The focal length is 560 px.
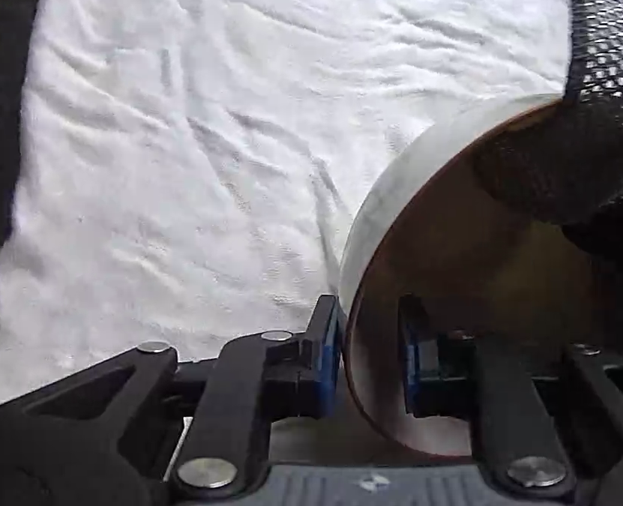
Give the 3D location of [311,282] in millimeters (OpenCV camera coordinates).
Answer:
(0, 10, 181)

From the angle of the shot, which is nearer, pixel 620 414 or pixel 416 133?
pixel 620 414

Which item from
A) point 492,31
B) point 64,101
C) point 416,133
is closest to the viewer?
point 64,101

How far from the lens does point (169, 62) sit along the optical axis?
0.631 feet

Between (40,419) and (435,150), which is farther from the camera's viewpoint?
(435,150)

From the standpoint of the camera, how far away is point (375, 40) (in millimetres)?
230

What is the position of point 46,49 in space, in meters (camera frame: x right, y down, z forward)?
(-0.096, -0.068, 0.174)

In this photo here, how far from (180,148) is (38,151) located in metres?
0.048

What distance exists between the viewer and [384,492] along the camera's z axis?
0.060 m

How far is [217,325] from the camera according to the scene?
0.166m

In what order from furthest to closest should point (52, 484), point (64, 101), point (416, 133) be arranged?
point (416, 133), point (64, 101), point (52, 484)

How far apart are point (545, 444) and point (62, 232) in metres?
0.142

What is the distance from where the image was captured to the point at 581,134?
4.22 inches

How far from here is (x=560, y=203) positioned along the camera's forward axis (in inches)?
4.68

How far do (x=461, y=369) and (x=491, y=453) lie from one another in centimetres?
3.4

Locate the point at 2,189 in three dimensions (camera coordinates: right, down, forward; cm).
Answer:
(-9.8, -1.7, 15.6)

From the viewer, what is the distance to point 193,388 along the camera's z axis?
93mm

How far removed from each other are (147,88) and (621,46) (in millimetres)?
152

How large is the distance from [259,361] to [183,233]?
86mm

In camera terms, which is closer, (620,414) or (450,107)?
(620,414)

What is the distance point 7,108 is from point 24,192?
0.112ft

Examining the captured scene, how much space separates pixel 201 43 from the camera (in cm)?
20.0

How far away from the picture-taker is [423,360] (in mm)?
102
